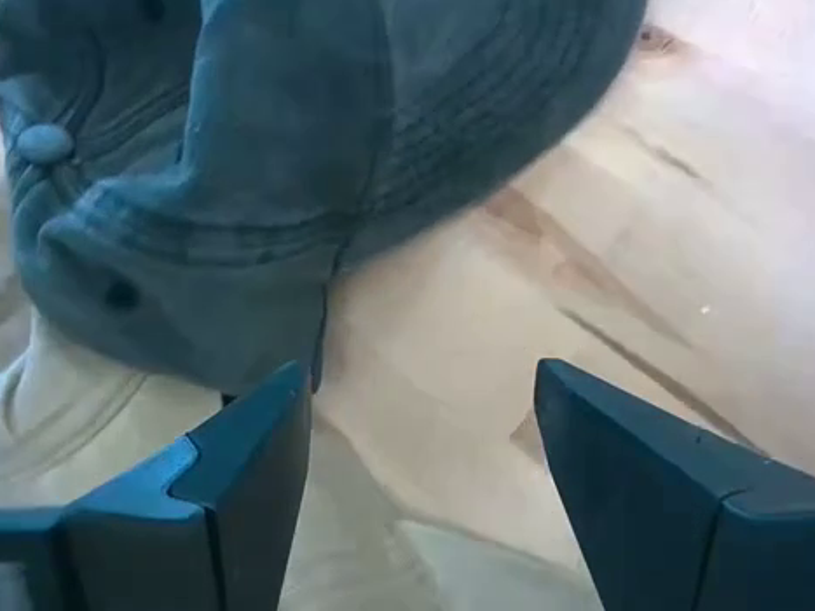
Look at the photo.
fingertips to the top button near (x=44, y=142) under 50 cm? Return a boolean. True
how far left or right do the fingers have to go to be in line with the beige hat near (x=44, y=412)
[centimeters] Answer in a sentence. The lateral move that lines the hand up with the beige hat near (x=44, y=412) is 18 cm left.
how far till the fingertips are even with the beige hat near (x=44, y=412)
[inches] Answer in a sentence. The along-axis distance from the fingertips to the beige hat near (x=44, y=412) works out to 6 in.
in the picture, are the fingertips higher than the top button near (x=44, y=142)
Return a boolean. False.
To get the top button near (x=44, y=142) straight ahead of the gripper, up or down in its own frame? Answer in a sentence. For pointing at the top button near (x=44, y=142), the required vertical shift in the tool frame is up.
